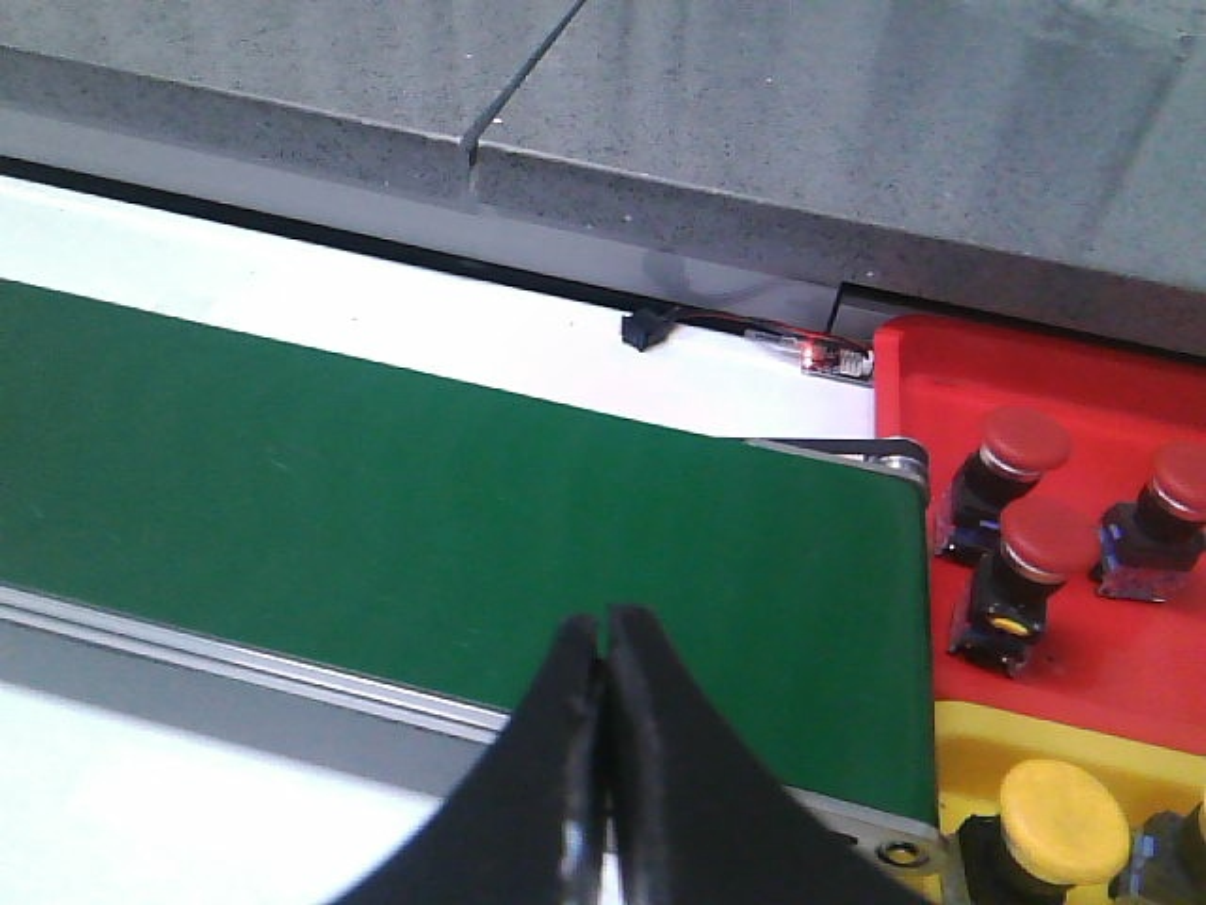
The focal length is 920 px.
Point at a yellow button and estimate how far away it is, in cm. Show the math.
Pixel: (1065, 828)
Opposite edges: (1003, 822), (1125, 822)
Size in the image = 1125 - 1003 = 122 px
True size ≈ 3.7 cm
Distance from the camera = focal length * true size / size in the image = 920 * 3.7 / 122 = 27.9 cm
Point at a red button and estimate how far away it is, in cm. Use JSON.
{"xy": [1048, 536], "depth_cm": 36.5}
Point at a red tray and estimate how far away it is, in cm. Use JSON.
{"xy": [1116, 668], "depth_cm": 41.3}
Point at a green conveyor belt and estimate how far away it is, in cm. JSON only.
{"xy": [404, 526], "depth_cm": 35.1}
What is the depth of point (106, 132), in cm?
58.7
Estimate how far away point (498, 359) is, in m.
0.536
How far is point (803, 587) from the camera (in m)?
0.347
